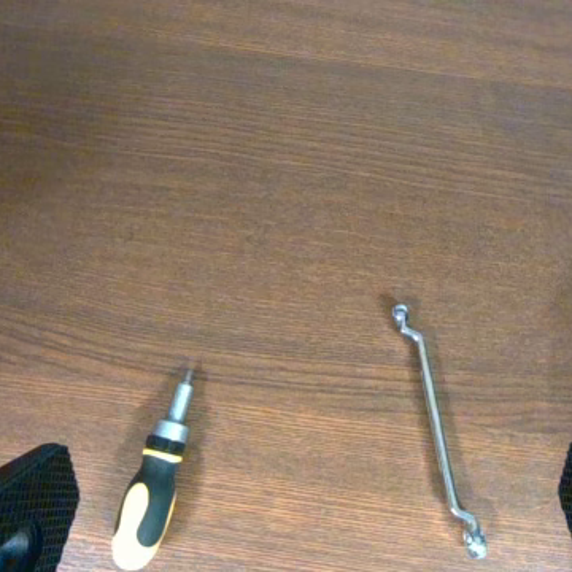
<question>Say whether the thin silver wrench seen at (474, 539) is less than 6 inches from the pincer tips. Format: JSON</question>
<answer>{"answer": false}</answer>
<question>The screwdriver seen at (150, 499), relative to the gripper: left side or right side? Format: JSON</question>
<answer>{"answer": "left"}</answer>
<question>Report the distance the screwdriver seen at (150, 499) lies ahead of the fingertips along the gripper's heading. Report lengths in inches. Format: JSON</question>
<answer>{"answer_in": 5.7}</answer>
